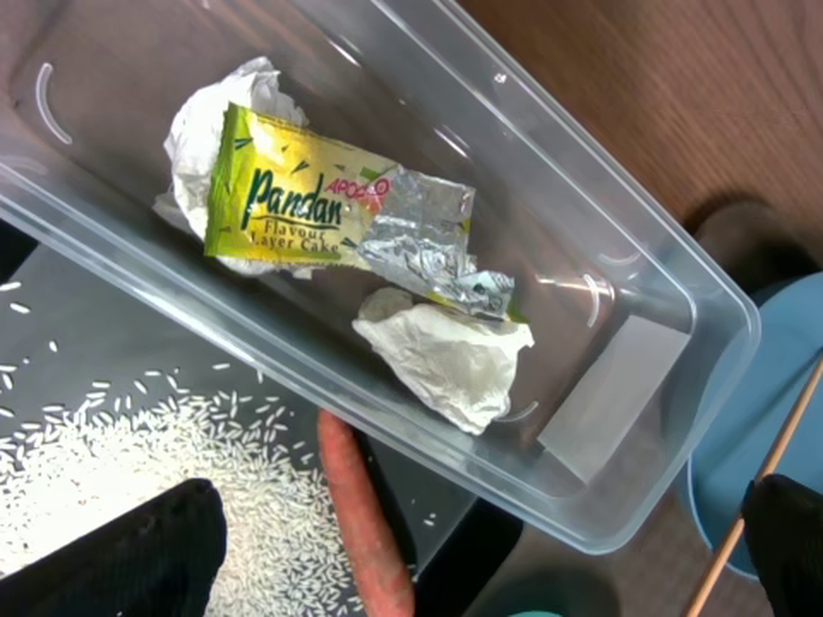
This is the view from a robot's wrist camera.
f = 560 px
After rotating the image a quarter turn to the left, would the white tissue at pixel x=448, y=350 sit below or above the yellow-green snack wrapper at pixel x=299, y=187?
Above.

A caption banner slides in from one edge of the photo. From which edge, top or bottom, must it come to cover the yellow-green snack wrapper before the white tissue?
Top.

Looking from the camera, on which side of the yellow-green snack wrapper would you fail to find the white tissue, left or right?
Left.

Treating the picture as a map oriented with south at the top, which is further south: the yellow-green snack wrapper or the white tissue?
The yellow-green snack wrapper.

